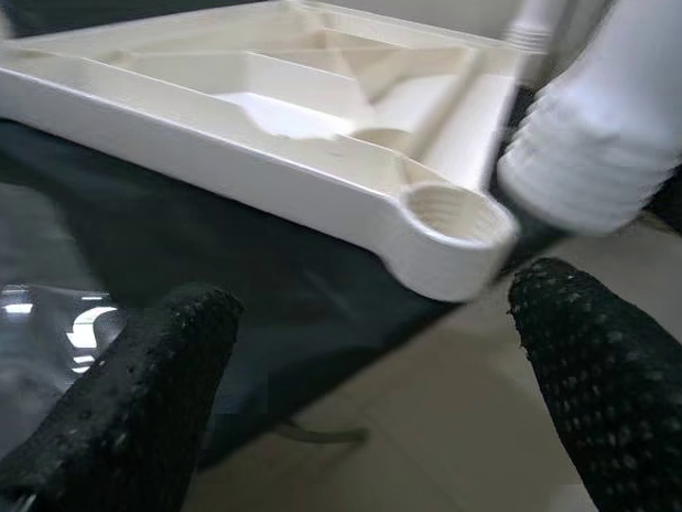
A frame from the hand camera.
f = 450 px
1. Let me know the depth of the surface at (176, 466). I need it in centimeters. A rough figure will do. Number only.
7
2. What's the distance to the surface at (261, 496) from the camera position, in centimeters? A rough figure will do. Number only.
76
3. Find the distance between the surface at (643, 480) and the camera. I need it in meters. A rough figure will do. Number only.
0.06
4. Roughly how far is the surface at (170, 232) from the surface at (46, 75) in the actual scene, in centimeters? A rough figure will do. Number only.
17
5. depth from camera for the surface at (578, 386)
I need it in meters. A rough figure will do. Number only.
0.07
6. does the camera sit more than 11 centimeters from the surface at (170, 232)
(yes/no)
yes
